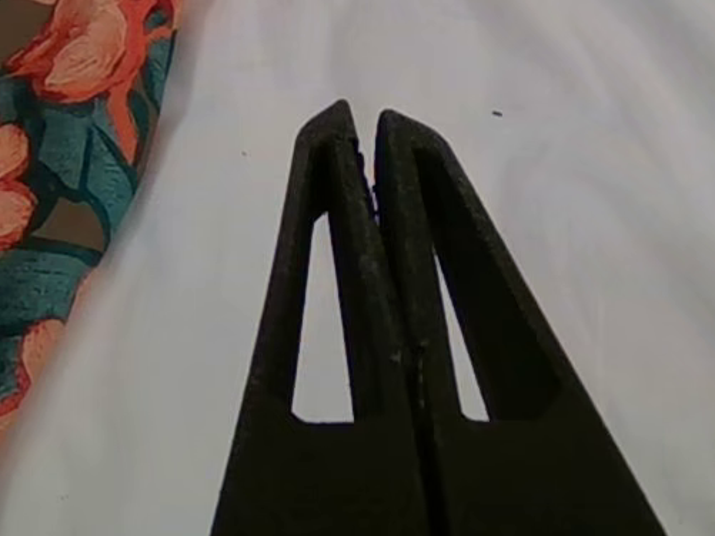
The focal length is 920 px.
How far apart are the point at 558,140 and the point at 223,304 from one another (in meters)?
0.134

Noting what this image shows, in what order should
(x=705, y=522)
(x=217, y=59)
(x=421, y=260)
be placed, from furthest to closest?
(x=217, y=59), (x=705, y=522), (x=421, y=260)

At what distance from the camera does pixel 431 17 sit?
35.9 cm

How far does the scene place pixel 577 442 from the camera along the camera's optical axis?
8.2cm

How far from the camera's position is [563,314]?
11.78 inches

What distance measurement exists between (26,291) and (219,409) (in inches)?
2.83

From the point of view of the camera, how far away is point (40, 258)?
0.291m

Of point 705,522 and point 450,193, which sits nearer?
point 450,193

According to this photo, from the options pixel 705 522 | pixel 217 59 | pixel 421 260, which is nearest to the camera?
pixel 421 260

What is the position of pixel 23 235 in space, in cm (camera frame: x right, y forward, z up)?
(-11.1, 29.5, 1.1)

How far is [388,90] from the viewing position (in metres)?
0.344

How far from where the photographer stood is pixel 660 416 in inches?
11.21

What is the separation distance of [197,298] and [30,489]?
0.254 ft

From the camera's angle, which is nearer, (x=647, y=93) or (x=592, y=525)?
(x=592, y=525)

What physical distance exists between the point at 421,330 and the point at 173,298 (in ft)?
0.723

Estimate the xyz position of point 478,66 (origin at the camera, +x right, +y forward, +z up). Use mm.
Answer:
(46, 348, 78)

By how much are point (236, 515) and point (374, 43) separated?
0.300 meters

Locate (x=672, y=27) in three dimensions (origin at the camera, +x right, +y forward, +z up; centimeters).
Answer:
(12.1, 35.3, 9.3)

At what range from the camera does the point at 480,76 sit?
1.136ft

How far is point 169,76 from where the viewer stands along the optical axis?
346mm

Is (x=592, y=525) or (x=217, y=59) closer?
(x=592, y=525)

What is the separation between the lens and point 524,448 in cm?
8.1

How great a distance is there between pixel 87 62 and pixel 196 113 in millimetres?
45
